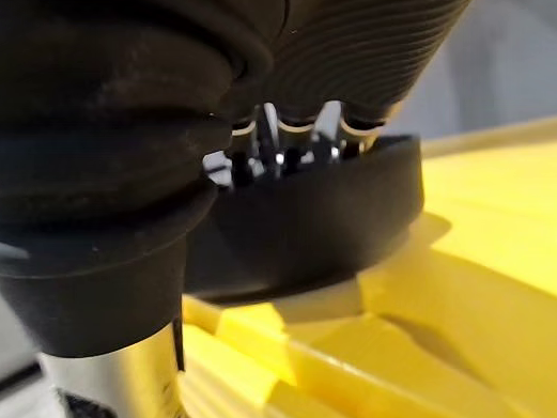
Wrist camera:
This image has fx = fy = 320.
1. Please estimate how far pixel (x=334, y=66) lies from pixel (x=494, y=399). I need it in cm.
It comes to 9 cm.
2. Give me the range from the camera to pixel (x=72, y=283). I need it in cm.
I'd say 6 cm.
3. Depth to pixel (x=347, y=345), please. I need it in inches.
Its depth is about 4 in.
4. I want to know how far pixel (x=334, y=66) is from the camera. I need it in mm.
Close to 81 mm.
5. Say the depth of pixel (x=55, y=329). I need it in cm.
It's roughly 6 cm from the lens.
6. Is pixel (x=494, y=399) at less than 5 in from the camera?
yes
